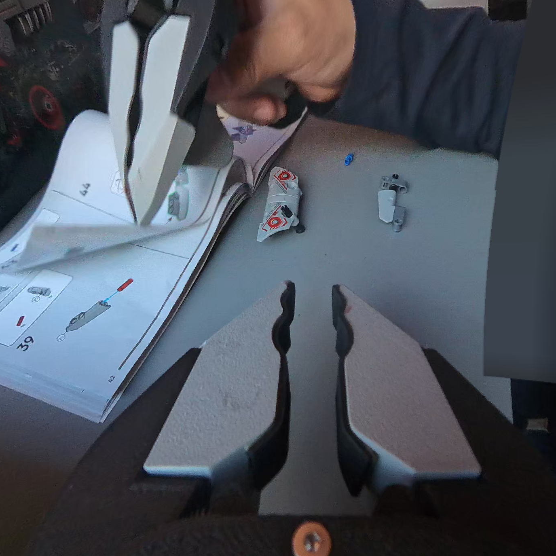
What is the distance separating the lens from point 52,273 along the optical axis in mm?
233

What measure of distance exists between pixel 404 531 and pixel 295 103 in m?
0.267

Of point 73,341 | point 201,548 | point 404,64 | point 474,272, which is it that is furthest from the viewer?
point 404,64

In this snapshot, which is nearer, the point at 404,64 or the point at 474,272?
the point at 474,272

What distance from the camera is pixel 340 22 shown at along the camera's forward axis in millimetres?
216

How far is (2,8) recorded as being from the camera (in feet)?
0.865

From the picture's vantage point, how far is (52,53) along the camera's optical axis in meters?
0.301

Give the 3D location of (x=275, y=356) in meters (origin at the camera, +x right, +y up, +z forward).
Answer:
(0.000, -0.023, 0.090)

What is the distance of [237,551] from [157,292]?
0.193 metres

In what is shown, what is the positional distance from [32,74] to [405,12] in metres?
0.272

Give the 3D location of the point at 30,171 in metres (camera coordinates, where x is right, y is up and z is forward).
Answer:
(-0.187, 0.077, 0.290)

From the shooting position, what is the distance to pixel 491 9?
2.870 feet

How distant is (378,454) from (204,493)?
0.035 meters

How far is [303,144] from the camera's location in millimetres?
330

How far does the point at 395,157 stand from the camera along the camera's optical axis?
1.022ft

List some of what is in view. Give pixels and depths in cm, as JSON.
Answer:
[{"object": "grey worktop", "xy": [347, 256], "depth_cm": 24.0}, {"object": "instruction booklet", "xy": [65, 306], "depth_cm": 21.7}]

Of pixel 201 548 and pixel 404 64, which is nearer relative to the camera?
pixel 201 548

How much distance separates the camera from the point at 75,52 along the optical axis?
1.056 feet
